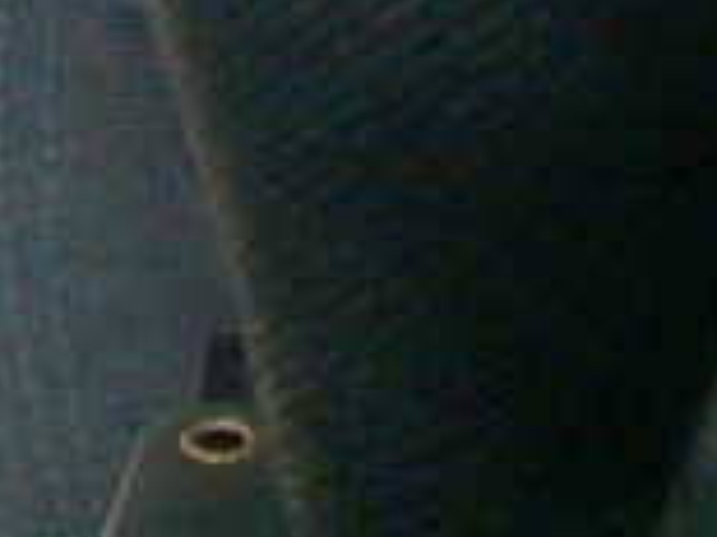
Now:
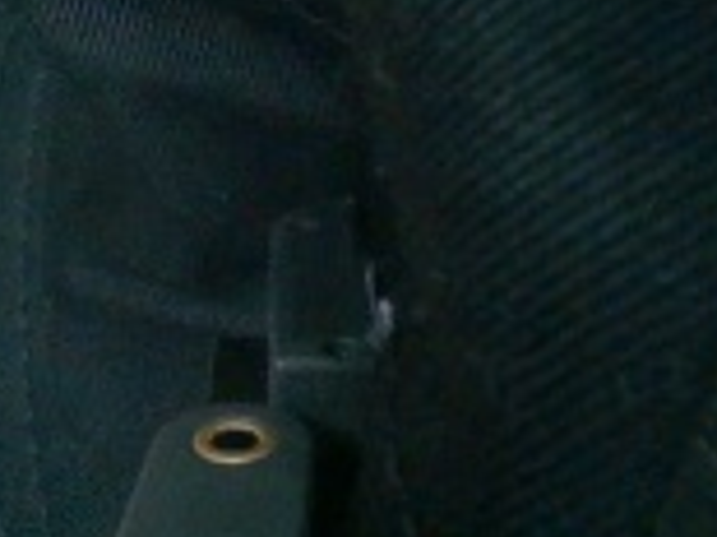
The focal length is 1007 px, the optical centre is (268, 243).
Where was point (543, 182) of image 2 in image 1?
moved
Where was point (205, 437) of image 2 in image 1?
on the gripper
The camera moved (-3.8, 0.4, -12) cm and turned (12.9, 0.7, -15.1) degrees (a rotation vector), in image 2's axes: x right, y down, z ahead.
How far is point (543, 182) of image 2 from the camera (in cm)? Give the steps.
In image 1: it moved, so can't triangulate
Depth ≈ 5.8 cm
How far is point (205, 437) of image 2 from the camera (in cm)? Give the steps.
In image 1: it moves with the camera, so can't triangulate
Depth ≈ 7.9 cm
